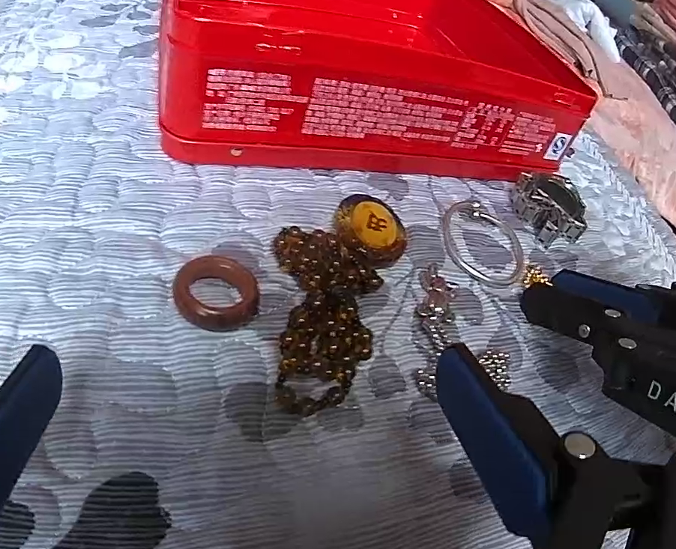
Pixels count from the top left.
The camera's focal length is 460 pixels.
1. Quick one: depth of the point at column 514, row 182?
27.0 centimetres from the camera.
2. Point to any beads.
column 322, row 325
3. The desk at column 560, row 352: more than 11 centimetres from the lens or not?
This image doesn't seem to have a desk in it.
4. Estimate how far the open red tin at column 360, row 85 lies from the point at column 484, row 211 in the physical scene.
Roughly 10.0 centimetres.
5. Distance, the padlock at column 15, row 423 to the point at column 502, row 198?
I can't see the padlock here.
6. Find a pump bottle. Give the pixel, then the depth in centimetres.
The camera can't see the pump bottle from here.
